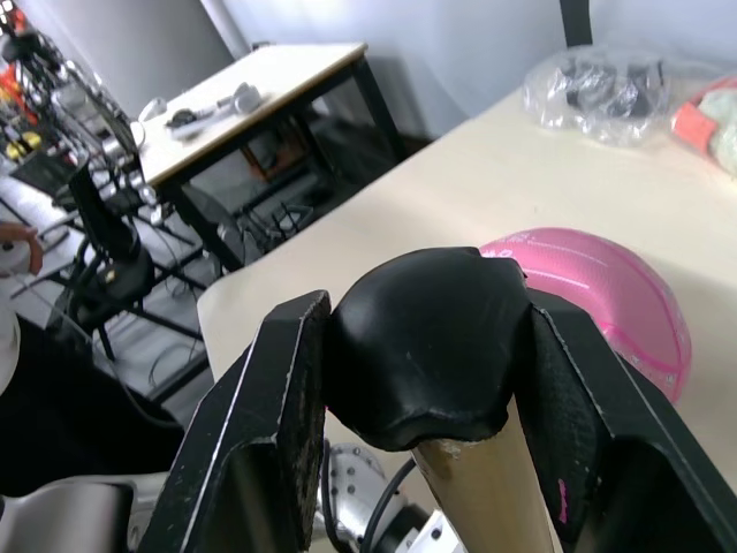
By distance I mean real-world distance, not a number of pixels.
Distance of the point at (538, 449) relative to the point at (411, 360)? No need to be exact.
approximately 1 in
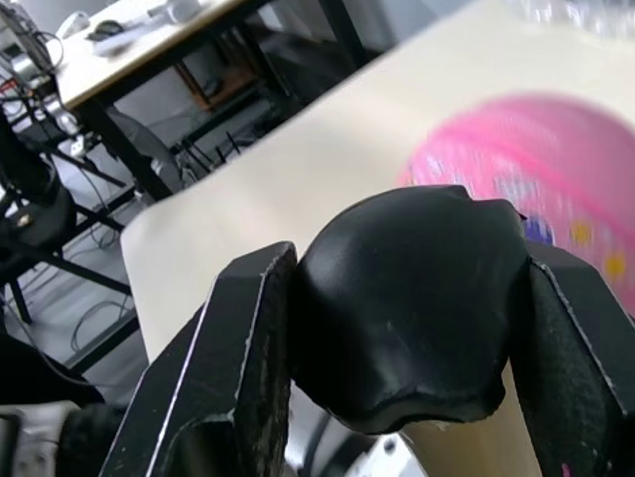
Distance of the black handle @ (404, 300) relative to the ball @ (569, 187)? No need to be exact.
approximately 8 in
